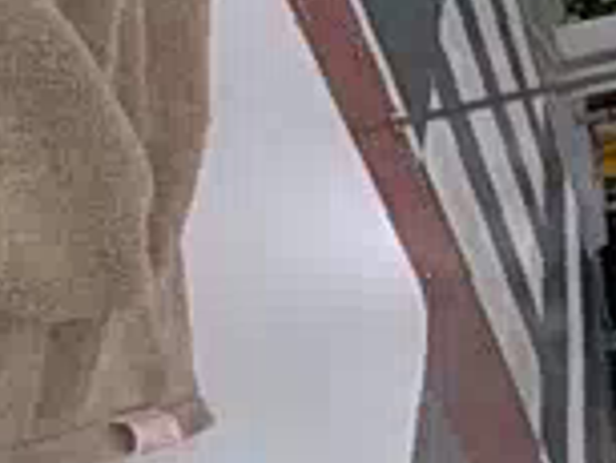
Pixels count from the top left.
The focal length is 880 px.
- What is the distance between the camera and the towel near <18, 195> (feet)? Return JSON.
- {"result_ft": 0.8}
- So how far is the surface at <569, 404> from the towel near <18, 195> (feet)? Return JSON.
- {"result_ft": 21.5}
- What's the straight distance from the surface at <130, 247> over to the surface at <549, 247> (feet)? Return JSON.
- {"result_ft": 21.6}
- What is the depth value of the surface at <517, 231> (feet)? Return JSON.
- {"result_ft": 18.6}
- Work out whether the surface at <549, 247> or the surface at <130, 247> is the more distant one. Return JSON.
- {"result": "surface at <549, 247>"}
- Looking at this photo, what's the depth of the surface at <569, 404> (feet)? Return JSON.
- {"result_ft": 21.0}
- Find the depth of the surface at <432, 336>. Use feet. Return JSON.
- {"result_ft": 12.0}
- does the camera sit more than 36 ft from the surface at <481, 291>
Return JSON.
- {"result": false}
